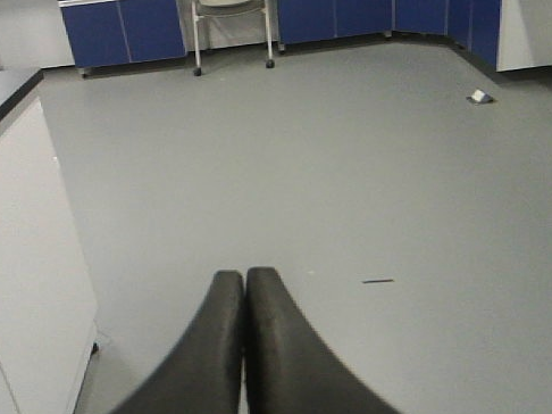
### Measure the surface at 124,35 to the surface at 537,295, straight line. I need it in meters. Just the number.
3.11

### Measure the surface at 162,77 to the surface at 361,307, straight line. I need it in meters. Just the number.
2.65

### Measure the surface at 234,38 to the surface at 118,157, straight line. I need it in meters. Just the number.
1.84

